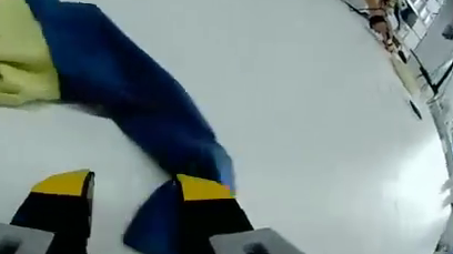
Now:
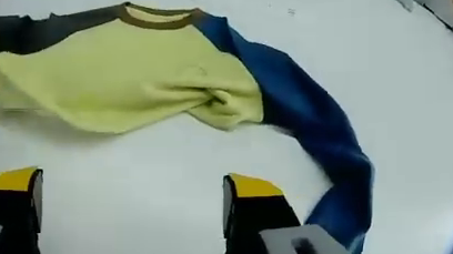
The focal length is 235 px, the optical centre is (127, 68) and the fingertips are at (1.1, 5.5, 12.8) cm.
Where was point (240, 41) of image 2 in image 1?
[51, 4]
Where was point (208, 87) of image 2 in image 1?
out of view
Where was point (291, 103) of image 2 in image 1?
[92, 78]
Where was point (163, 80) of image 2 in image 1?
out of view
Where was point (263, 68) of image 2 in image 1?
[65, 34]
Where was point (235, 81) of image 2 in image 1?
[26, 50]
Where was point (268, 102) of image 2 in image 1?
[63, 77]
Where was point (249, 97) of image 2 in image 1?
[39, 71]
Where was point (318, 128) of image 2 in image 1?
[134, 107]
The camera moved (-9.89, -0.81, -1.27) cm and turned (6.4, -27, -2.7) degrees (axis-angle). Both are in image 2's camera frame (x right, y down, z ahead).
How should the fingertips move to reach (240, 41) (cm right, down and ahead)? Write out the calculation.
Same point in image 1: (51, 4)
Lens distortion: too large to triangulate
Depth by eye ≈ 25.5 cm
Right of the camera ≈ 13.4 cm
Down from the camera ≈ -3.2 cm
From the fingertips = (right, down, depth) - fingertips = (13.4, -3.2, 25.5) - (1.1, 5.5, 12.8) = (12.3, -8.7, 12.7) cm
Between the fingers? no
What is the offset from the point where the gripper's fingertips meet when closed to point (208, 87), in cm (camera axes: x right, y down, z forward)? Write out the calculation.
Same point in image 1: out of view, so can't triangulate
Depth by eye ≈ 21.8 cm
Right of the camera ≈ 7.8 cm
Down from the camera ≈ 1.8 cm
From the fingertips = (right, down, depth) - fingertips = (7.8, 1.8, 21.8) - (1.1, 5.5, 12.8) = (6.7, -3.7, 9.0) cm
Between the fingers? no
